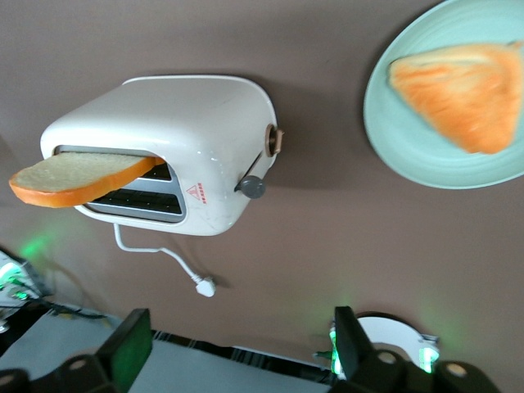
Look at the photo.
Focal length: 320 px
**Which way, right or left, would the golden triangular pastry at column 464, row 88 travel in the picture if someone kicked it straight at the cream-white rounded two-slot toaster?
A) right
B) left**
B

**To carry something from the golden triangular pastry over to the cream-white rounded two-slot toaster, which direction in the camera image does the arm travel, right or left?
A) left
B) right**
A

